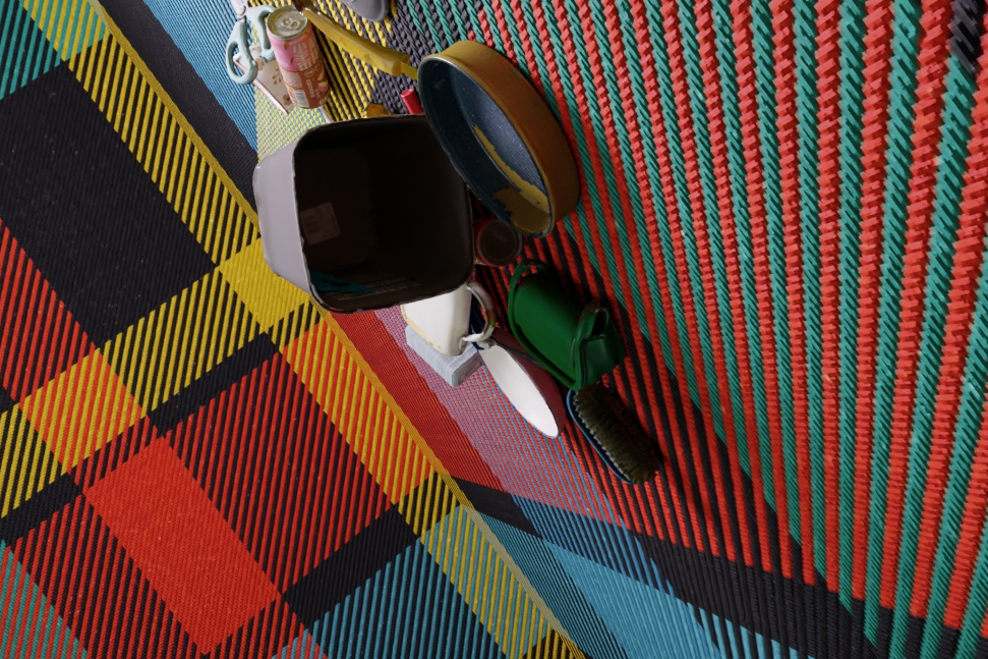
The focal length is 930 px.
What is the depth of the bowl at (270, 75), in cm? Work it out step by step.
Opposite edges: (254, 45), (283, 113)
Physical span ≈ 10.9 cm
Span in pixels = √((283 - 254)² + (113 - 45)²) = 74 px
Depth = focal length × physical span / span in pixels = 930 × 10.9 / 74 = 137.0 cm
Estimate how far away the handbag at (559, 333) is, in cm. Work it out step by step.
Opposite edges: (510, 276), (620, 362)
Physical span ≈ 15.0 cm
Span in pixels = √((620 - 510)² + (362 - 276)²) = 140 px
Depth = focal length × physical span / span in pixels = 930 × 15.0 / 140 = 99.6 cm
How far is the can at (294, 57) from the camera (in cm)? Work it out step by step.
Opposite edges: (282, 6), (315, 108)
Physical span ≈ 14.2 cm
Span in pixels = √((315 - 282)² + (108 - 6)²) = 107 px
Depth = focal length × physical span / span in pixels = 930 × 14.2 / 107 = 123.4 cm
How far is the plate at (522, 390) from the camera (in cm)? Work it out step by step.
Opposite edges: (485, 348), (560, 434)
Physical span ≈ 16.2 cm
Span in pixels = √((560 - 485)² + (434 - 348)²) = 114 px
Depth = focal length × physical span / span in pixels = 930 × 16.2 / 114 = 132.2 cm
